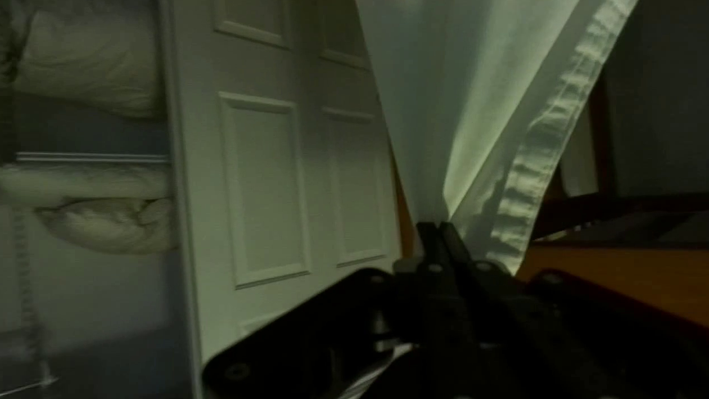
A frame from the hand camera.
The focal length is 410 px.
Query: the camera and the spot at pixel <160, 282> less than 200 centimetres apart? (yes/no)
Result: Yes.
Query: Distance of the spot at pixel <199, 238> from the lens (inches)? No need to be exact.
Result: Roughly 47 inches.
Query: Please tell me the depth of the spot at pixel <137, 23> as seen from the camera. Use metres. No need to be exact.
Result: Roughly 1.28 metres.
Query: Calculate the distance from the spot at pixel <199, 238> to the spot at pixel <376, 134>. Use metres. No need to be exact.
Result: Roughly 0.82 metres.
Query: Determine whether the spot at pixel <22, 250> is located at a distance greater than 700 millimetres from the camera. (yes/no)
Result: Yes.
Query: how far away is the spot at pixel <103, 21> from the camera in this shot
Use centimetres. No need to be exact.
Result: Roughly 125 centimetres.
